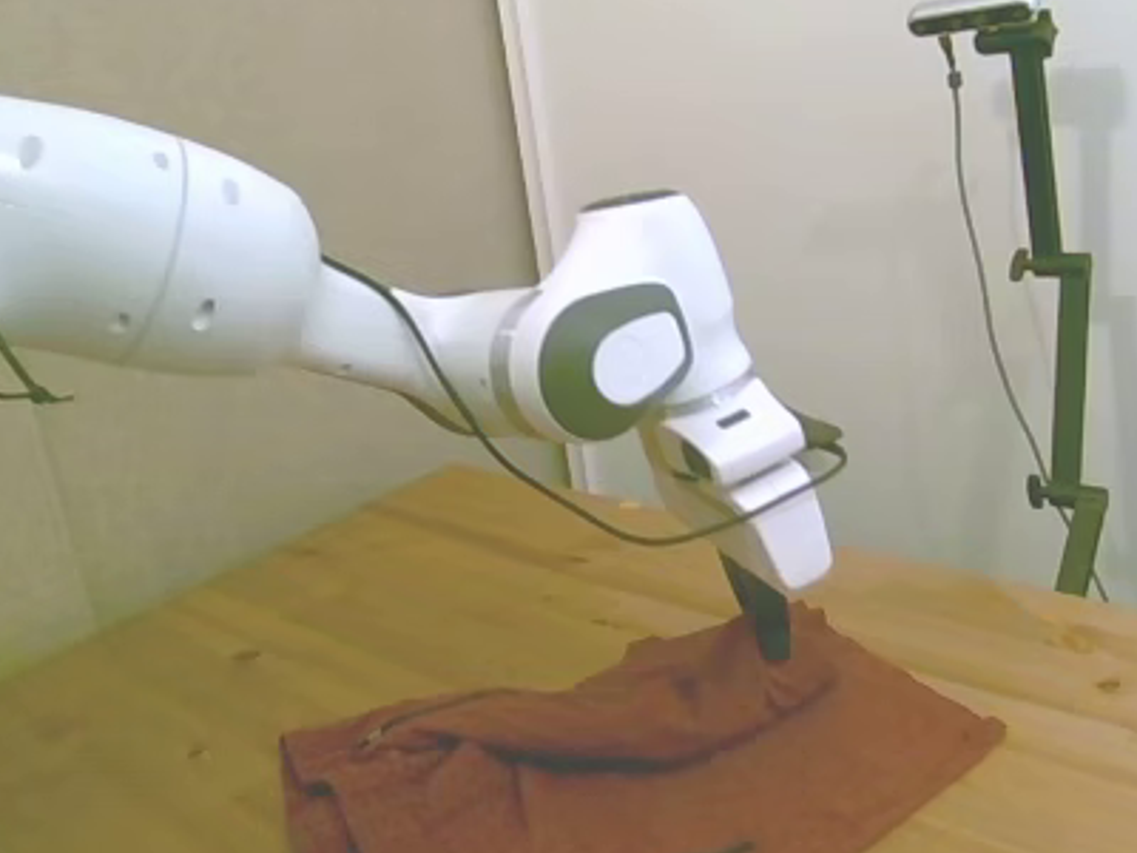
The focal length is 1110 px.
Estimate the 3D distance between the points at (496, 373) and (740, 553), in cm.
20.9
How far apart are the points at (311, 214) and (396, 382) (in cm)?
17.7
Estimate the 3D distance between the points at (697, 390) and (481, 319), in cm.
14.3
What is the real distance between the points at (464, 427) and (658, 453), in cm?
12.8
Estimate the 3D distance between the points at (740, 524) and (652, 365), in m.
0.13
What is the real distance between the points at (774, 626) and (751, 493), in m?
0.15
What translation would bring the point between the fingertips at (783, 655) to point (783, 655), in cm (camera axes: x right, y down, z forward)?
-0.2, -0.3, -1.0
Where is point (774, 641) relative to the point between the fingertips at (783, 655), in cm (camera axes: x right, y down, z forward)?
-0.9, -1.5, -1.8
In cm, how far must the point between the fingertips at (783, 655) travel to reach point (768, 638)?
3.0
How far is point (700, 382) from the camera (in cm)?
70.1
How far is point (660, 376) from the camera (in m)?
0.65
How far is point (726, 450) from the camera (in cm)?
67.4
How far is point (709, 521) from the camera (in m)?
0.77
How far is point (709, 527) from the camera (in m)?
0.78
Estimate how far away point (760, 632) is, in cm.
78.9
